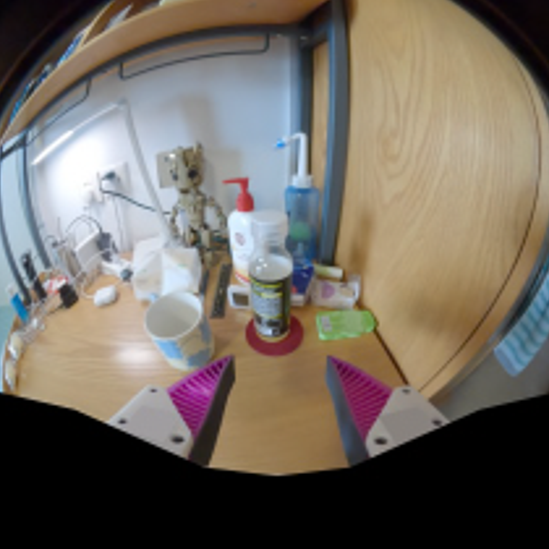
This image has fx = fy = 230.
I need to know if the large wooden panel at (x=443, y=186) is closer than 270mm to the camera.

yes

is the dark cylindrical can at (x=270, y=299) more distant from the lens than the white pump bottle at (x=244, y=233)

no

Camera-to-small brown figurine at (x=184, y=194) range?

376mm

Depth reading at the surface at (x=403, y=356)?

264mm

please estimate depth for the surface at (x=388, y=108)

201mm

